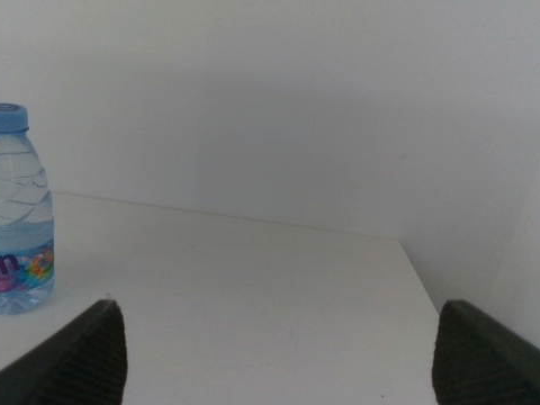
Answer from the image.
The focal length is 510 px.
[request] What's the approach-axis offset to the bottle from the fingertips in inches?
[reply] 9.9 inches
[request] If we only count the gripper's forward direction, how far is the blue cap from the fingertips in inches?
[reply] 10.4 inches
[request] You're looking through the wrist camera. How would you move to aim straight at the blue cap in inches?
[reply] left: 7.4 inches, then up: 0.2 inches
[request] Which way should the end effector shift to line up with the bottle, left or right?
[reply] left
